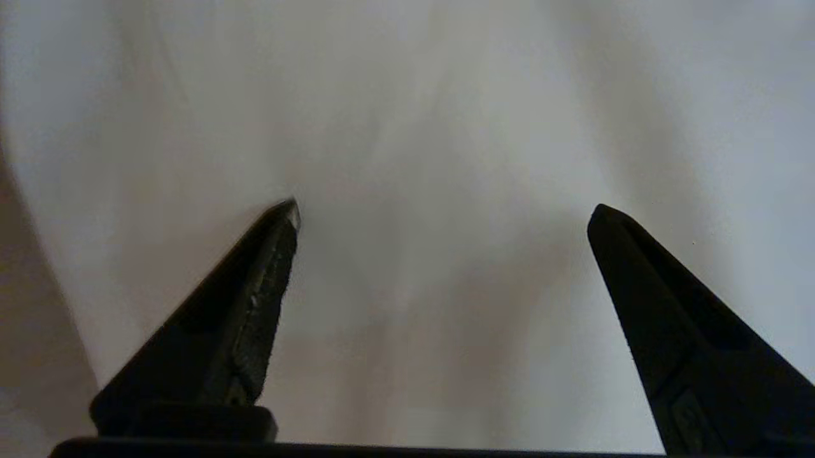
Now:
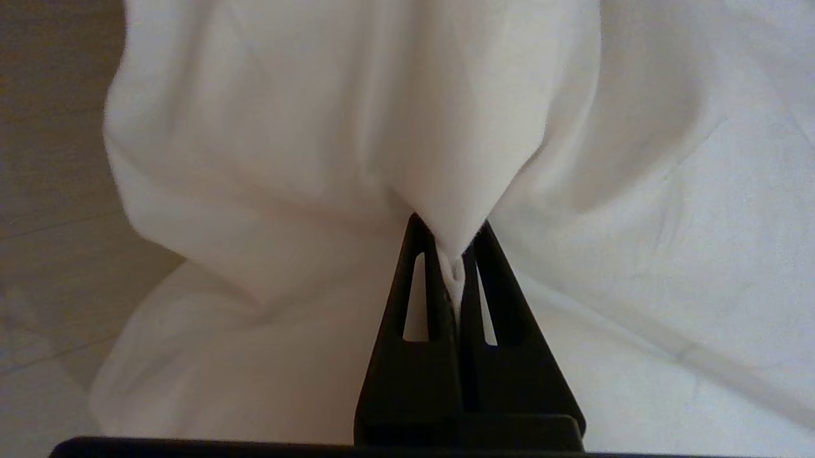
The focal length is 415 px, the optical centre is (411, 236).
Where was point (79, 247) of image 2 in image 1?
out of view
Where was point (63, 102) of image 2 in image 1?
out of view
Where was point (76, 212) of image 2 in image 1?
out of view
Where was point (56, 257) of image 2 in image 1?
out of view
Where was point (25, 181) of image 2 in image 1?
out of view
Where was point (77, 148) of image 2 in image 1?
out of view
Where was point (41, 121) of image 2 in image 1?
out of view
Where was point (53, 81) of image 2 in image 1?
out of view
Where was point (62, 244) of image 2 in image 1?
out of view
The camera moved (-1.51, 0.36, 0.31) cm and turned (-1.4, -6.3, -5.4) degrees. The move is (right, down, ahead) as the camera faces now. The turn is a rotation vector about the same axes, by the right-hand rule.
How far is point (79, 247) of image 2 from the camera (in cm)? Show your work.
In image 1: out of view, so can't triangulate
Estimated depth: about 59.9 cm
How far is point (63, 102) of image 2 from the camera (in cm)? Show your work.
In image 1: out of view, so can't triangulate
Estimated depth: about 63.8 cm
